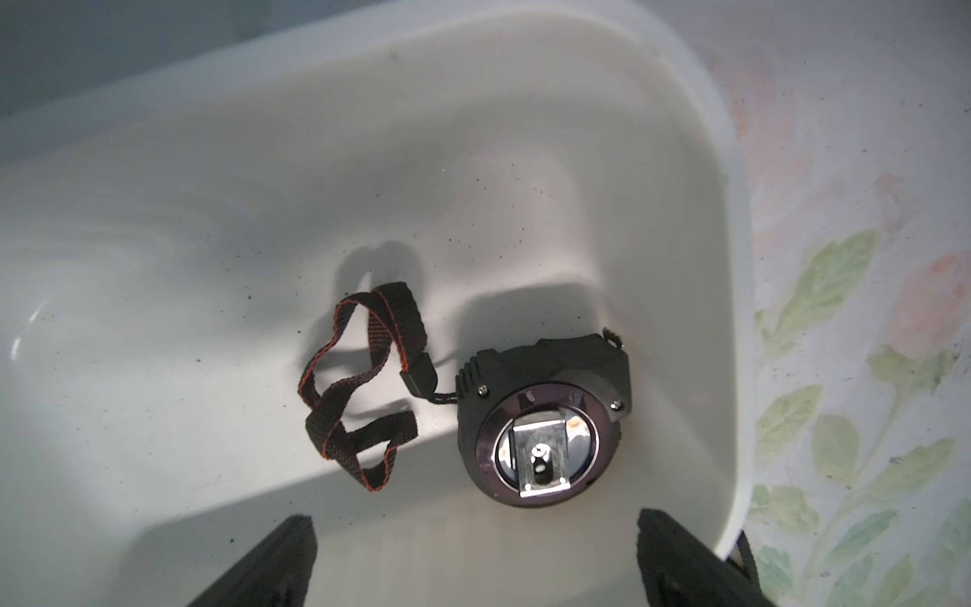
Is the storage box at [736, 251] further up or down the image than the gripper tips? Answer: The storage box at [736, 251] is further up in the image.
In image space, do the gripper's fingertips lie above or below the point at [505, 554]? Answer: In the photo, the gripper's fingertips are above the point at [505, 554].
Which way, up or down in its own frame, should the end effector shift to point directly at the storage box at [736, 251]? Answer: It's up.
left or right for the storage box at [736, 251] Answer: Looks like right.
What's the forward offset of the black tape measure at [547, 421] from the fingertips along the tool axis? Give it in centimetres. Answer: I'd say 2.7cm.
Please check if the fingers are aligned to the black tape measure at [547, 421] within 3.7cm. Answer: Yep.
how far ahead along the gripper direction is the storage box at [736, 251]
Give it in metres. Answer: Roughly 0.013m.
